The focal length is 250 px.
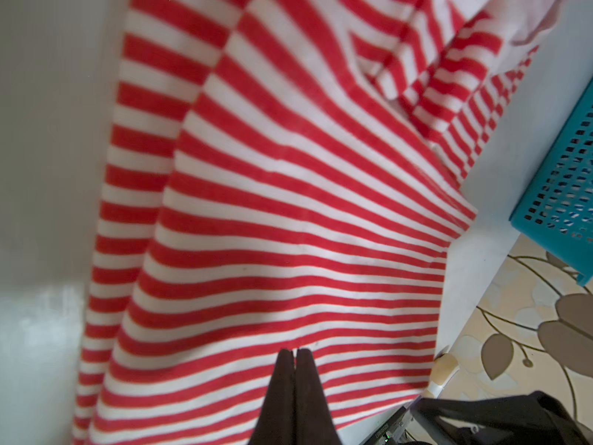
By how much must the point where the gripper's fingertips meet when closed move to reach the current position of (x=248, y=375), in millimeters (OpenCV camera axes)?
(-24, 26, 39)

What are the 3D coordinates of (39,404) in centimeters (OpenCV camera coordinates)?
(-8.7, 5.8, 8.4)

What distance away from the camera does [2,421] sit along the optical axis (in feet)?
0.260

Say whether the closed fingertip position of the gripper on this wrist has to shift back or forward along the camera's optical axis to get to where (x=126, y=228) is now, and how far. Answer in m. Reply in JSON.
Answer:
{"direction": "back", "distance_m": 0.018}

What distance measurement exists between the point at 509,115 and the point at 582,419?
26.24 inches

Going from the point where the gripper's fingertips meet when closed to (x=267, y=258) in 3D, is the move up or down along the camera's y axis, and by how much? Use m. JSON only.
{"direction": "up", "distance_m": 0.036}

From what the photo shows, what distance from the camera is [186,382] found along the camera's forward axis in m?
0.112

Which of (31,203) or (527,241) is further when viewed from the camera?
(527,241)

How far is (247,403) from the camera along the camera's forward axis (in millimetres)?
139

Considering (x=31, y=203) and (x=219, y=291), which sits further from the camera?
(x=219, y=291)

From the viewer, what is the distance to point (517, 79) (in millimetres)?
175

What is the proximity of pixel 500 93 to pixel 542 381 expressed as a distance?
0.685 m

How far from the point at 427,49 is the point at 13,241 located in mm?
134

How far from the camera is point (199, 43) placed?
0.062m

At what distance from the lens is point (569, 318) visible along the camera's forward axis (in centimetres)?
51.3

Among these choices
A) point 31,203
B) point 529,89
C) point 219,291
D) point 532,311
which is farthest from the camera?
point 532,311

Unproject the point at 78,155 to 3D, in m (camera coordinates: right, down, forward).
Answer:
(-0.055, -0.016, 0.062)

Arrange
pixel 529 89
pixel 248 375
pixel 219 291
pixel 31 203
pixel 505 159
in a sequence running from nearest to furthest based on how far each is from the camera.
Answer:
pixel 31 203
pixel 219 291
pixel 248 375
pixel 529 89
pixel 505 159

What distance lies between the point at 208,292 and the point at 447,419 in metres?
0.195

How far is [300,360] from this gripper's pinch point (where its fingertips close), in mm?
13

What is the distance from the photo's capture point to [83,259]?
7.3cm

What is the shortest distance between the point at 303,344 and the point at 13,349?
4.67 inches

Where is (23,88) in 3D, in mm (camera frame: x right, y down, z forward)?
(-58, -26, 52)

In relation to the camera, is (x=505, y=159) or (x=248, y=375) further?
(x=505, y=159)

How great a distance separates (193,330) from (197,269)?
0.092ft

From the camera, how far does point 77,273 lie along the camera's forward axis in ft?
0.242

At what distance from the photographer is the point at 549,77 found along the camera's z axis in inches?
9.18
